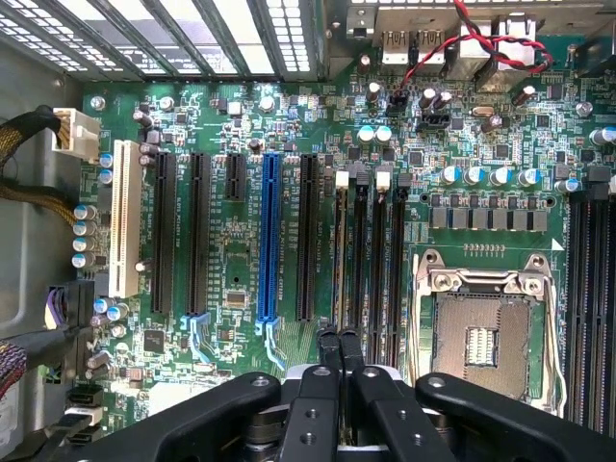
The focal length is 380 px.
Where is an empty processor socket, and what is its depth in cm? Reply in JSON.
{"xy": [481, 332], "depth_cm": 20.2}
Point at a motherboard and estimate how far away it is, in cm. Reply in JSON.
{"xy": [231, 319], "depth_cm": 21.5}
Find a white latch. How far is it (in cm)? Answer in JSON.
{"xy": [341, 178], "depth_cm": 19.1}
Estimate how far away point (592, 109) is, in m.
0.200
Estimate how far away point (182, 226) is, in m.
0.216
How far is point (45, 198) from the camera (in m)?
0.198
